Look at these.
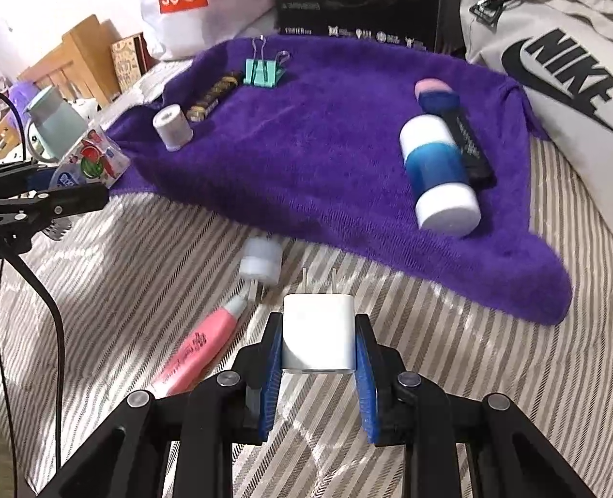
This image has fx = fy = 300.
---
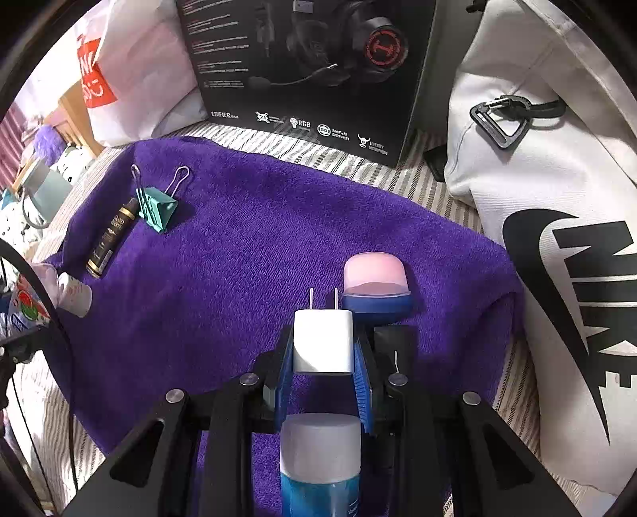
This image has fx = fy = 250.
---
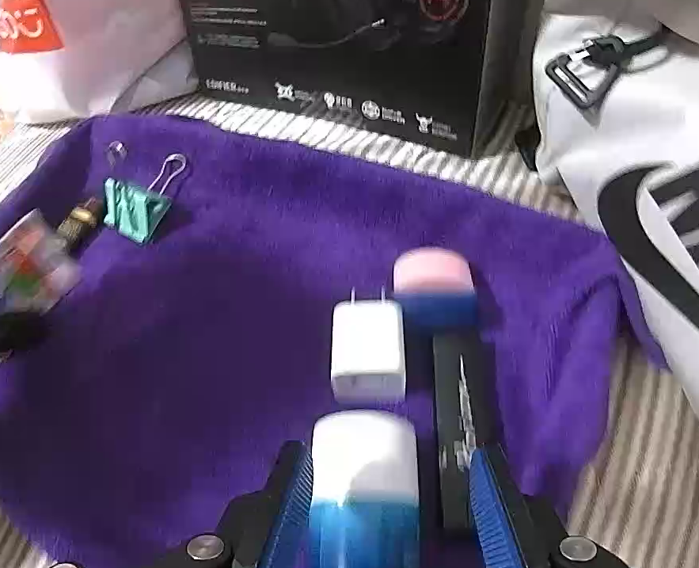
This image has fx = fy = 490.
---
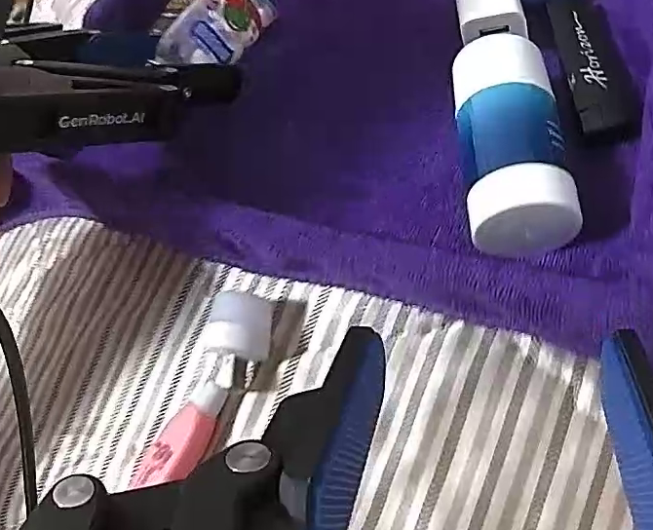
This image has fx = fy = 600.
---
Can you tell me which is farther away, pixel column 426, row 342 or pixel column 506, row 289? pixel column 426, row 342
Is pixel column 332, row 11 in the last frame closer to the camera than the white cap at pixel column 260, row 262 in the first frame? no
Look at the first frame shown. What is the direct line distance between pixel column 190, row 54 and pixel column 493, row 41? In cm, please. ~40.9 cm
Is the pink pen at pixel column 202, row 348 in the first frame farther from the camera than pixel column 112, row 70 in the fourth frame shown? no
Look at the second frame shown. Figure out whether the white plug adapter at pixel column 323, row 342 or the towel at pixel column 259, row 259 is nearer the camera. the white plug adapter
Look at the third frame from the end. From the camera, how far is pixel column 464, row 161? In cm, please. ~13.0 cm
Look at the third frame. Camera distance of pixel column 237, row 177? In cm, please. ~25.9 cm
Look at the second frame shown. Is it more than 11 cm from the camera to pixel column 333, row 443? no
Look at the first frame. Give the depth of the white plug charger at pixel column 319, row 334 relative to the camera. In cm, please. ~10.3 cm
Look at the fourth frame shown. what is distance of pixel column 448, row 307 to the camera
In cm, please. ~19.1 cm
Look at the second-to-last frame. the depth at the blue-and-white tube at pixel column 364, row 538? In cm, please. ~12.8 cm
